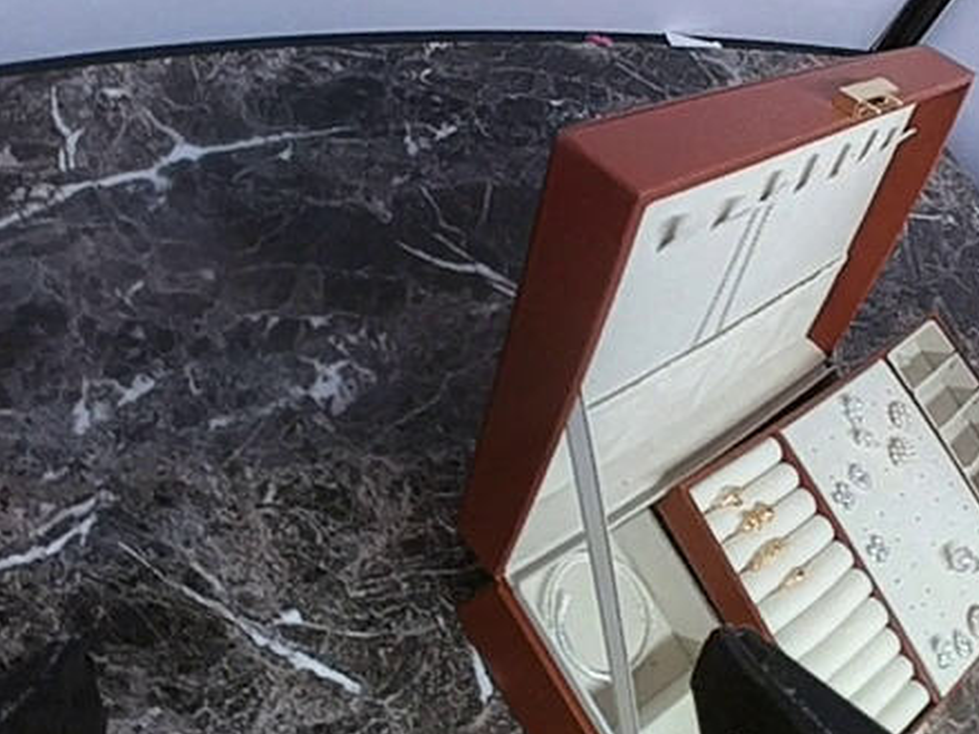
How far do I shift left or right to line up with the box @ (650, 507)? 10.9 centimeters right
Is the gripper going to be short of the box @ (650, 507) even after moving 8 centimeters in the direction it points? yep
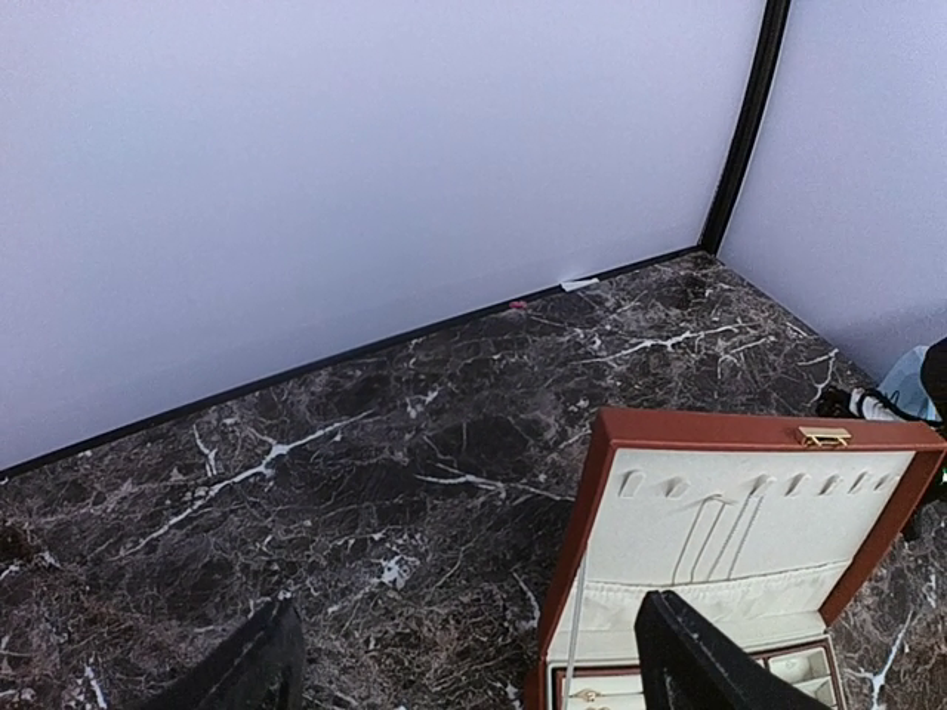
How far do I shift left or right to line up with the cream-lined reddish-brown box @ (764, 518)? 16.9 centimeters right
Is the gripper going to be short of the cream-lined reddish-brown box even after moving 7 centimeters in the direction it points? yep
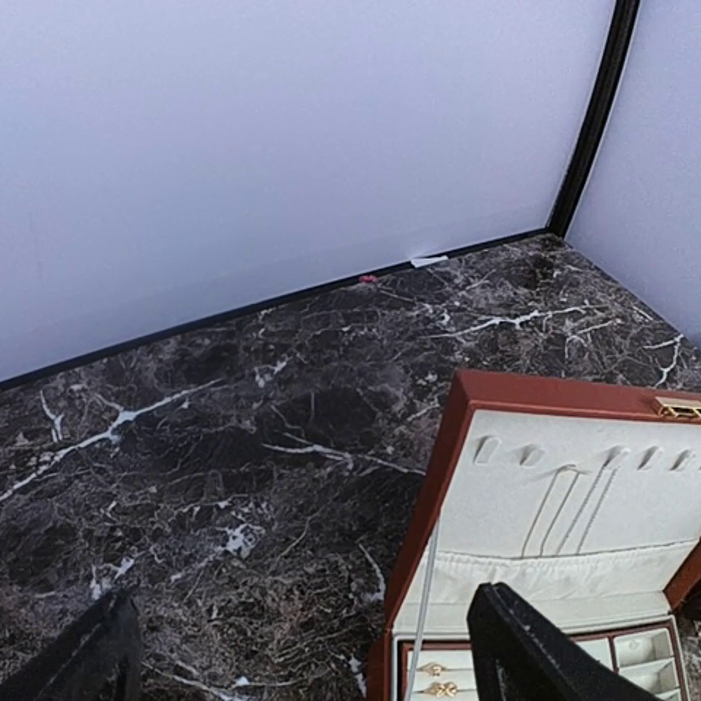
How far do I shift left or right to line up with the cream-lined reddish-brown box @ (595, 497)? 16.3 centimeters right
Is the gripper going to be short of the cream-lined reddish-brown box even after moving 6 centimeters in the direction it points? yep
